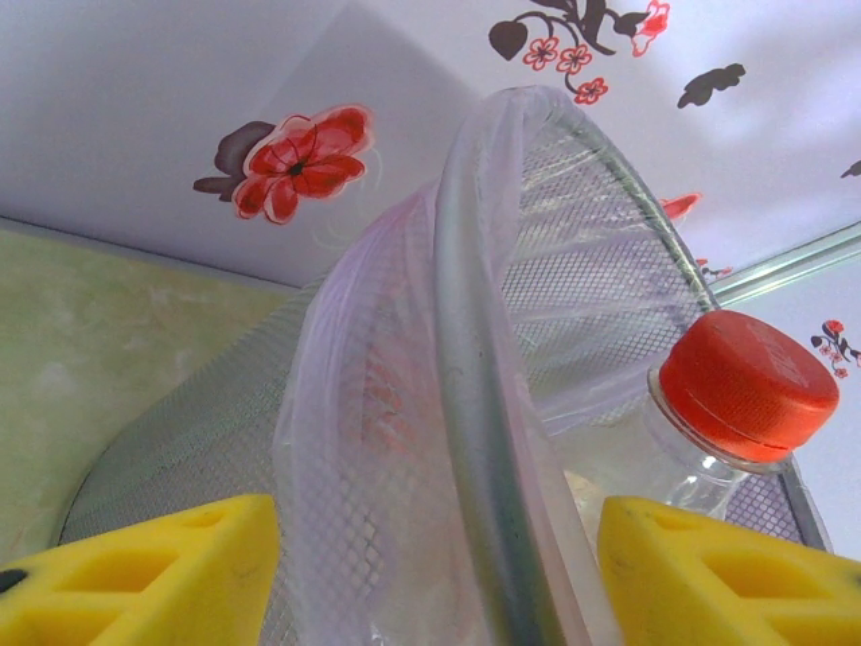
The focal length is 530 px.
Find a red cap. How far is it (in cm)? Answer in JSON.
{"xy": [745, 386], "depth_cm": 10.2}
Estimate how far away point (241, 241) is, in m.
0.388
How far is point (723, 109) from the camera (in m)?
0.375
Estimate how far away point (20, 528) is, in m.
0.250
